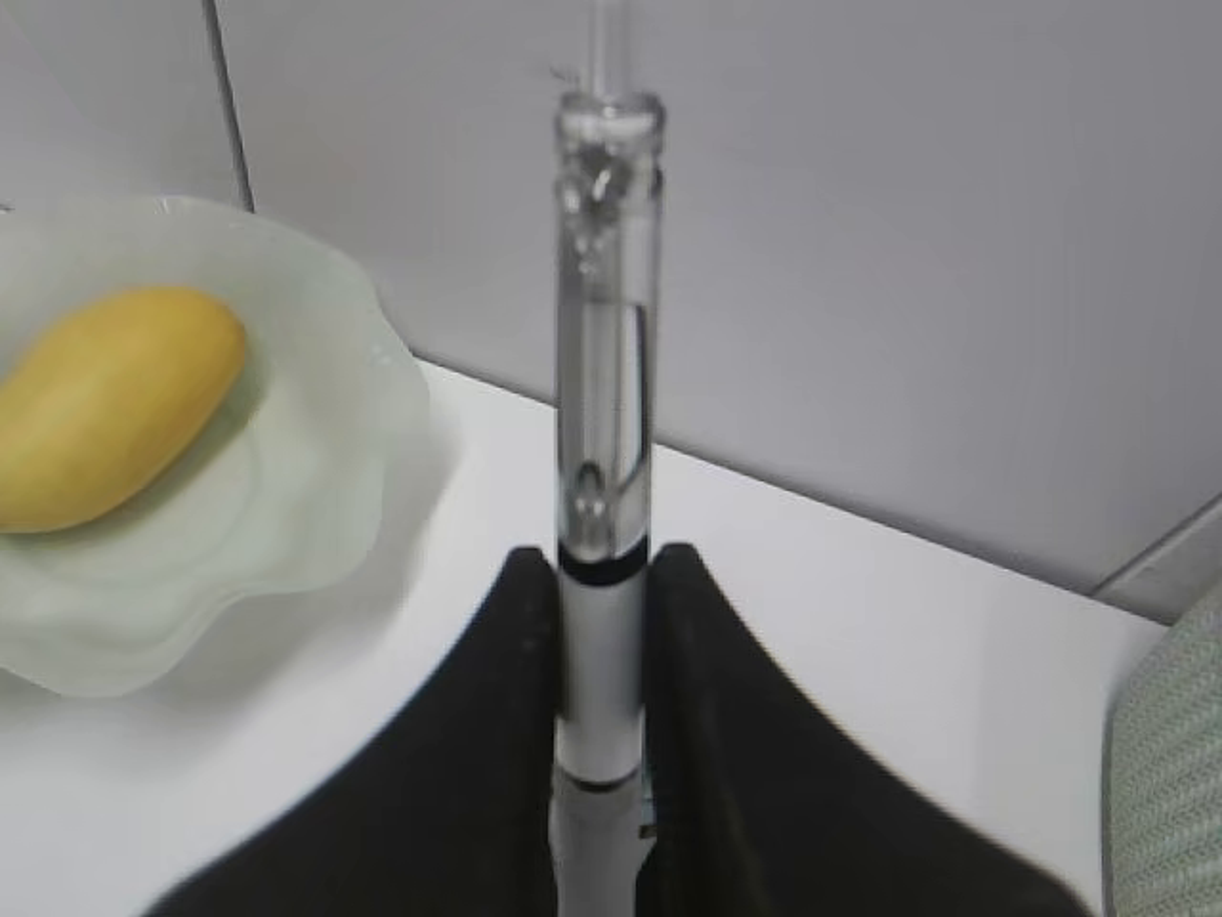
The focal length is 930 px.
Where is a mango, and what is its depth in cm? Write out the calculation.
Position in the image: (105, 400)
Opposite edges: (40, 336), (161, 471)
Apparent span = sqrt((161 - 40)^2 + (471 - 336)^2) = 181 px
Real span: about 6.4 cm
Depth = focal length * real span / apparent span = 930 * 6.4 / 181 = 32.9 cm
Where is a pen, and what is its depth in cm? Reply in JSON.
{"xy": [608, 440], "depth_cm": 9.3}
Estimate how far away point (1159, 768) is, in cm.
31.6
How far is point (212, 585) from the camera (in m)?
0.333
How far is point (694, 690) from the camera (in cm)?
8.5
